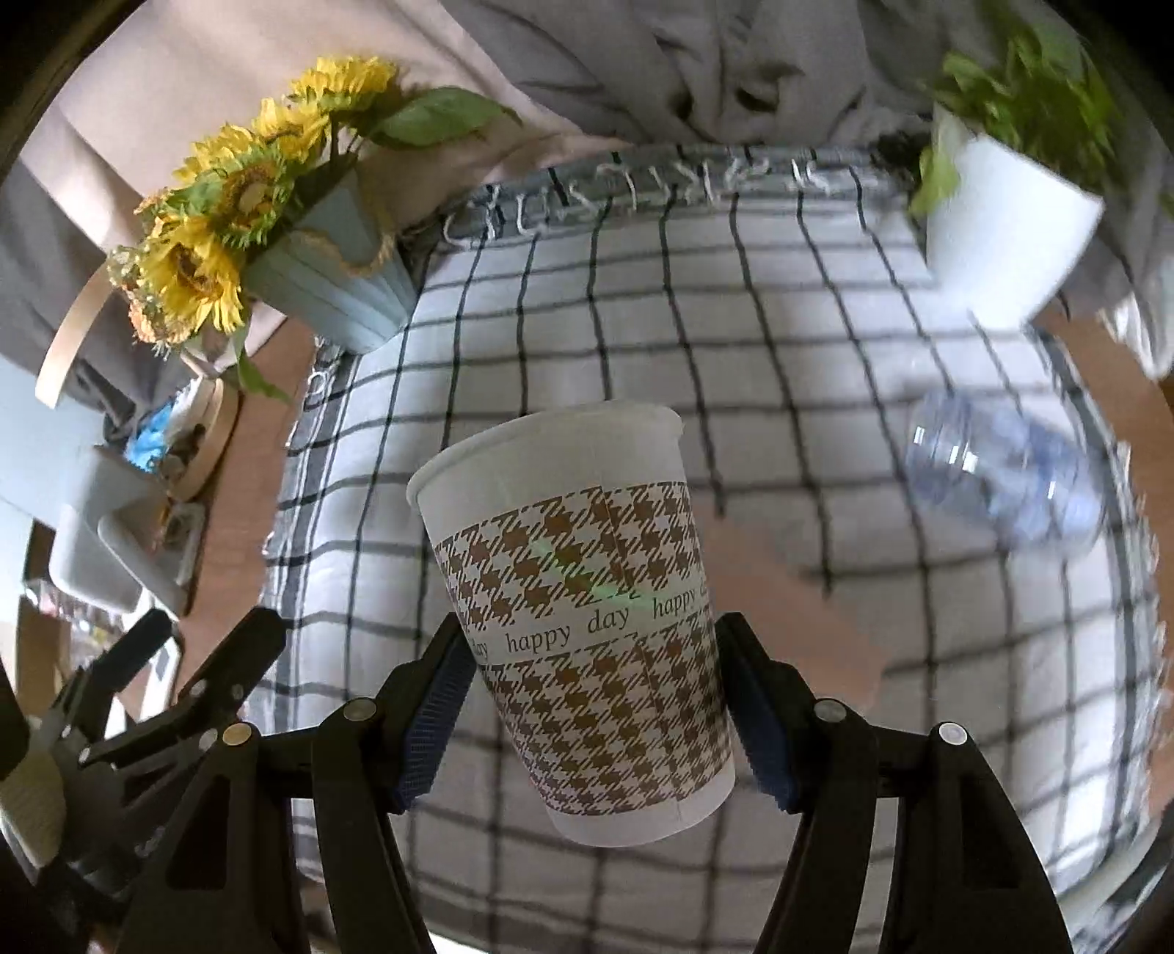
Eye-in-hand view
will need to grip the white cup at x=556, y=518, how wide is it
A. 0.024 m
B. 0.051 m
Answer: B
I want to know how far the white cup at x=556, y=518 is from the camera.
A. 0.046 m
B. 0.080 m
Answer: B
